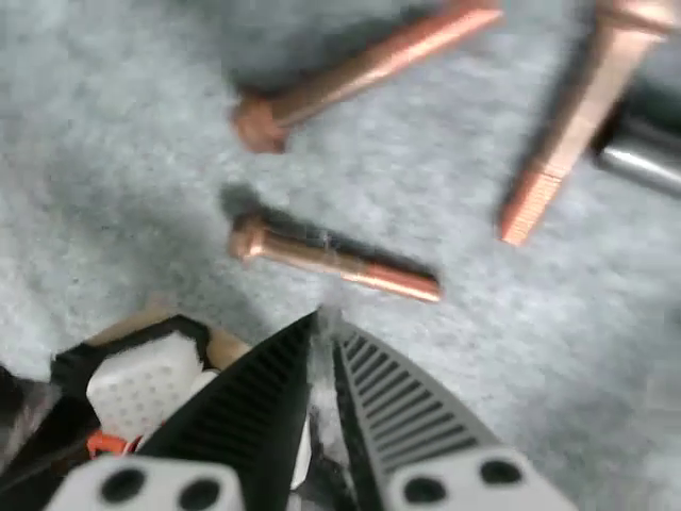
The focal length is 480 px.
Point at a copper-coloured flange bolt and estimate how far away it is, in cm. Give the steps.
Position in the image: (263, 121)
Edges: (238, 135), (493, 22)
Span in the image = √((493 − 238)² + (135 − 22)²) = 279 px
Actual span ≈ 7.3 cm
Distance from the camera = focal length × actual span ÷ span in the image = 480 × 7.3 ÷ 279 = 12.6 cm
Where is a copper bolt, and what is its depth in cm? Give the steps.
Position in the image: (251, 240)
Edges: (231, 234), (433, 278)
Span in the image = √((433 − 231)² + (278 − 234)²) = 207 px
Actual span ≈ 7.0 cm
Distance from the camera = focal length × actual span ÷ span in the image = 480 × 7.0 ÷ 207 = 16.2 cm
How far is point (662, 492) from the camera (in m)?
0.212
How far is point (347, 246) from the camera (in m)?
0.165
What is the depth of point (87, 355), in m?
0.215
